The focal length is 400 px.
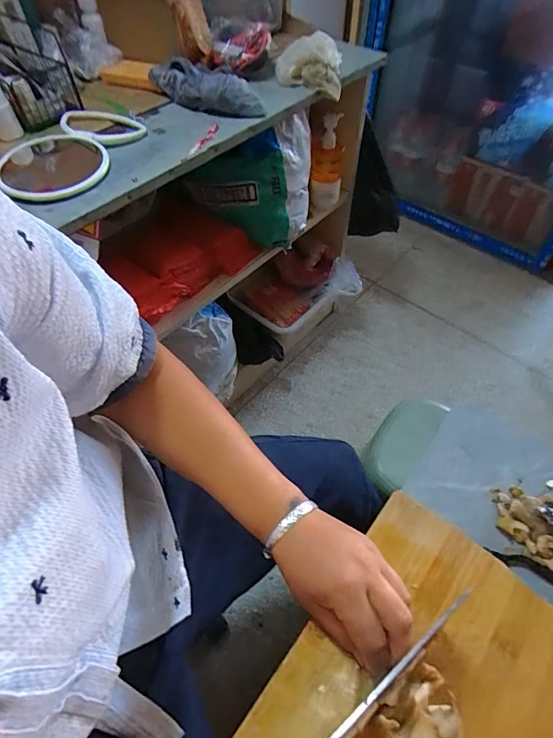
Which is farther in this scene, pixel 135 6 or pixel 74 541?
pixel 135 6

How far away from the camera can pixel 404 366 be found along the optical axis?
4.430 ft

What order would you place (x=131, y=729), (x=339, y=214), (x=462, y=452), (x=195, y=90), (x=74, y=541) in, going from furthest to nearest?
(x=339, y=214) > (x=195, y=90) > (x=462, y=452) > (x=131, y=729) > (x=74, y=541)

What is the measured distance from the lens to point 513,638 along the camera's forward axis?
30.8 centimetres

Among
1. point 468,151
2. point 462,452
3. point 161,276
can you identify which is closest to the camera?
point 462,452

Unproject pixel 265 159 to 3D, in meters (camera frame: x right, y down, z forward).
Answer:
(-0.023, -0.448, 0.857)

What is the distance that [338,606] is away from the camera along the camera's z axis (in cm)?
27.7

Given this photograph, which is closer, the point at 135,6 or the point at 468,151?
the point at 135,6

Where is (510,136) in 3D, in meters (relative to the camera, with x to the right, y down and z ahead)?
(0.876, -0.870, 1.500)

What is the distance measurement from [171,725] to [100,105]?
0.874 metres

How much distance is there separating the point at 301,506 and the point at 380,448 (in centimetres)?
54.1

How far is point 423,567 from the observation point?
0.335 meters

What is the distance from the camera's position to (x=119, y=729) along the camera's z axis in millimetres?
276

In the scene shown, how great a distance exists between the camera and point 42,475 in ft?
0.660

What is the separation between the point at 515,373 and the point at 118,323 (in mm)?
1412

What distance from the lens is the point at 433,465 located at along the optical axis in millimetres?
407

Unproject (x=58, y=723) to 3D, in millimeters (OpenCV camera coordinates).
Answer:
(-117, 189, 214)

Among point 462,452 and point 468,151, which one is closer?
point 462,452

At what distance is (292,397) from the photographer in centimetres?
128.7

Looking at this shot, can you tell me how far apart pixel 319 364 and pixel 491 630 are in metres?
1.074

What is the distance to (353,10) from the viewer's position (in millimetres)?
1385

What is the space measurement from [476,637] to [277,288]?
111.4 centimetres

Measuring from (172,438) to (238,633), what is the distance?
0.804m
